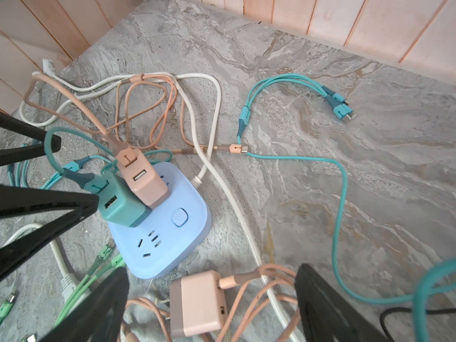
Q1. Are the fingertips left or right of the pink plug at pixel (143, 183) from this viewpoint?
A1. Right.

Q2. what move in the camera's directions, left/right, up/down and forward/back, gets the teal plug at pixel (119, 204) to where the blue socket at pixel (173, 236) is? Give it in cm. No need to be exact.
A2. 4 centimetres right, 4 centimetres down, 3 centimetres forward.

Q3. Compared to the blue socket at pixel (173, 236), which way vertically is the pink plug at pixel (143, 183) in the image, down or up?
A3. Up.

